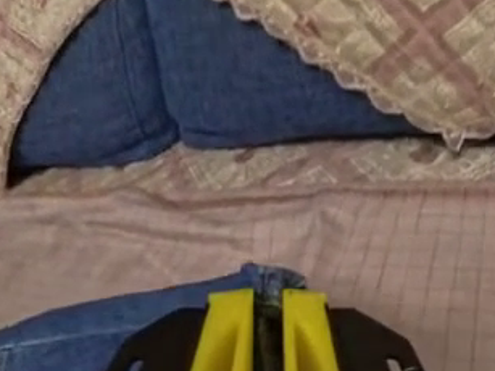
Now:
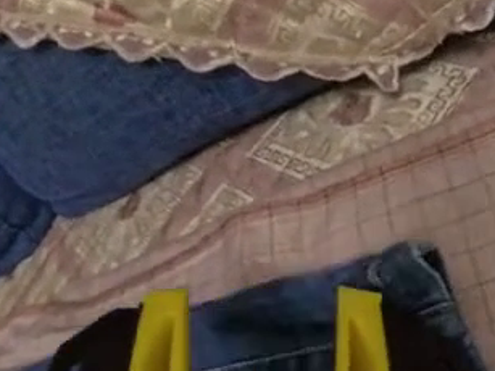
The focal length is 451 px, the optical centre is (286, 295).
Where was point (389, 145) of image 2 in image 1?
[437, 181]
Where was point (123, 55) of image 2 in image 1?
[301, 55]
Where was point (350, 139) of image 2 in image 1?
[415, 171]
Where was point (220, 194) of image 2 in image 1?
[315, 171]
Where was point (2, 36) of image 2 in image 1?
[226, 3]
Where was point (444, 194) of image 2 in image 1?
[457, 218]
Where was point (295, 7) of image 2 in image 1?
[416, 74]
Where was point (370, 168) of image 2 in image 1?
[418, 189]
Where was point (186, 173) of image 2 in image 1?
[295, 150]
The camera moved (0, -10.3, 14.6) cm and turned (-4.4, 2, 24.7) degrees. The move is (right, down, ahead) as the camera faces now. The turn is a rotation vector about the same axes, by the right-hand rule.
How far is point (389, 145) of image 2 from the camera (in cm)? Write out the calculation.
Same point in image 1: (437, 181)
Lens distortion: too large to triangulate
Estimated depth ~ 31.0 cm
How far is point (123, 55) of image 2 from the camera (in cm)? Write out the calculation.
Same point in image 1: (301, 55)
Lens distortion: too large to triangulate
Estimated depth ~ 28.8 cm
